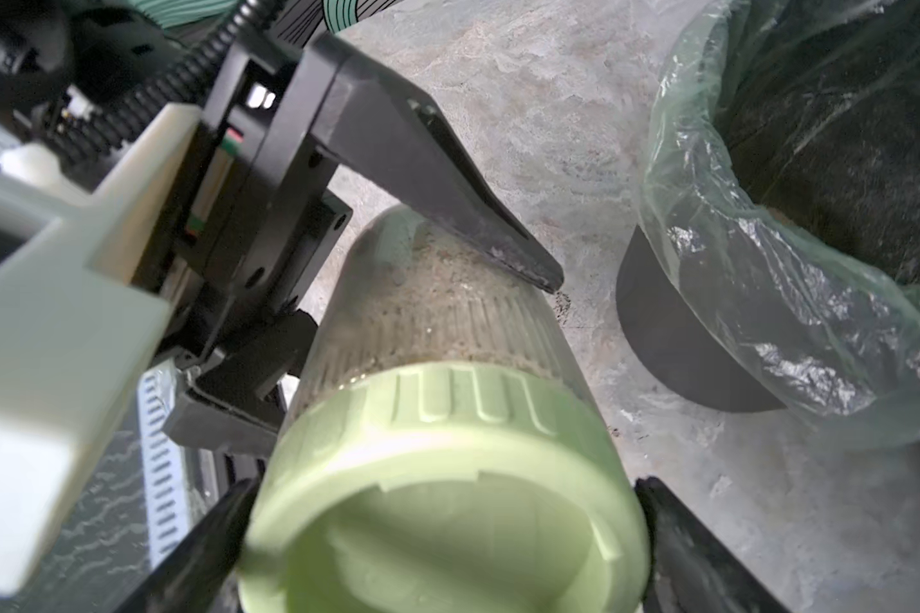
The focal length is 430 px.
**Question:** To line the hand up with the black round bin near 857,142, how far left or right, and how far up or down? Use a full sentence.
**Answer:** The sideways and vertical offset from the gripper's axis to the black round bin near 857,142 is 0.284 m to the right and 0.020 m up.

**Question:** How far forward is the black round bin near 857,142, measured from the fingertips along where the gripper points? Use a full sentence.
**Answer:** Along the tool axis, the black round bin near 857,142 sits beyond the tool tip by 0.241 m.

